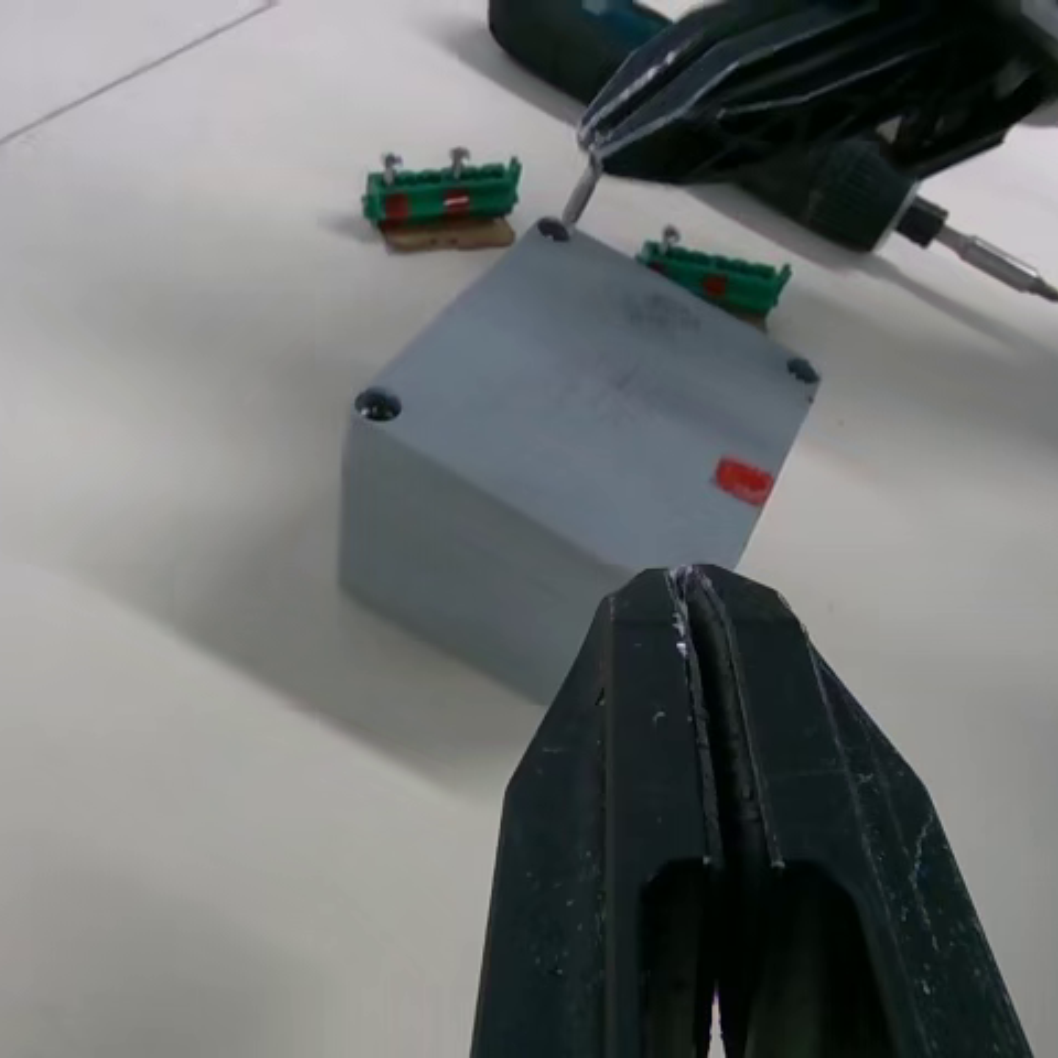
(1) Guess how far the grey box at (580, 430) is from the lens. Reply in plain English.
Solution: Somewhere near 157 mm.
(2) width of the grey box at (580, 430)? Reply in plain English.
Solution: 69 mm, roughly.
